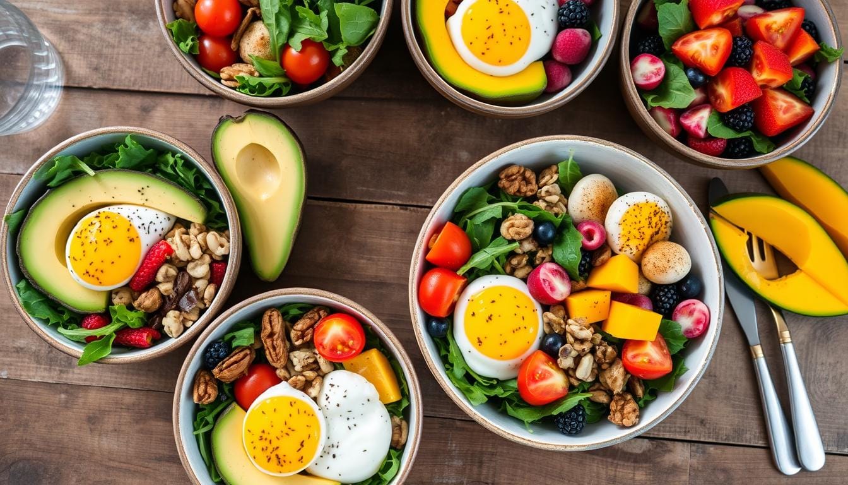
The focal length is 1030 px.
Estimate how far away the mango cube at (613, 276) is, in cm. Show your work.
Edge pixels: (587, 280), (639, 280)
True span ≈ 3.3 cm
Span in the image = 639 − 587 = 52 px
Depth = focal length × true span ÷ span in the image = 1030 × 3.3 ÷ 52 = 65.4 cm
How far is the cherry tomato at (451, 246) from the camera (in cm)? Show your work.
Edge pixels: (460, 227), (432, 264)
True span ≈ 2.9 cm
Span in the image = √((460 − 432)² + (264 − 227)²) = 46 px
Depth = focal length × true span ÷ span in the image = 1030 × 2.9 ÷ 46 = 64.9 cm
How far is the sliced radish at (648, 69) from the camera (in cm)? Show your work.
Edge pixels: (648, 53), (648, 90)
True span ≈ 2.4 cm
Span in the image = 90 − 53 = 37 px
Depth = focal length × true span ÷ span in the image = 1030 × 2.4 ÷ 37 = 66.8 cm
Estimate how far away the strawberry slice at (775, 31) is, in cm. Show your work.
Edge pixels: (745, 30), (804, 19)
True span ≈ 3.8 cm
Span in the image = √((804 − 745)² + (30 − 19)²) = 60 px
Depth = focal length × true span ÷ span in the image = 1030 × 3.8 ÷ 60 = 65.2 cm
